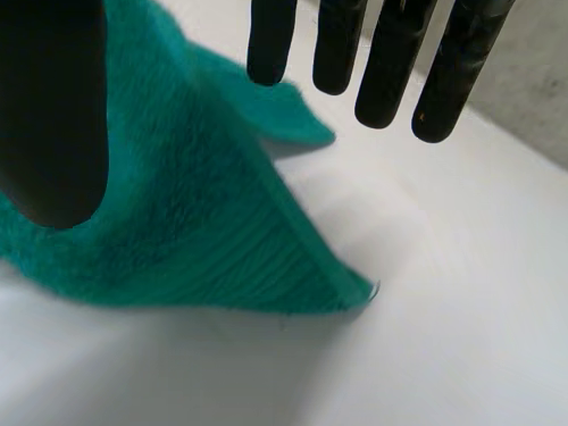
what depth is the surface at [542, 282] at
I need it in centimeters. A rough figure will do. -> ~37 centimeters
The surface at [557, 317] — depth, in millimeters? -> ~348 millimeters
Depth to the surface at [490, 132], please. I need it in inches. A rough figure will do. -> ~21 inches
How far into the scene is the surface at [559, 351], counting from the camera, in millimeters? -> ~325 millimeters
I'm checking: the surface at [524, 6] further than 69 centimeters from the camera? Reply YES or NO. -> NO
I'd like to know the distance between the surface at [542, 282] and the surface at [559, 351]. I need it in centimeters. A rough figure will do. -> ~6 centimeters
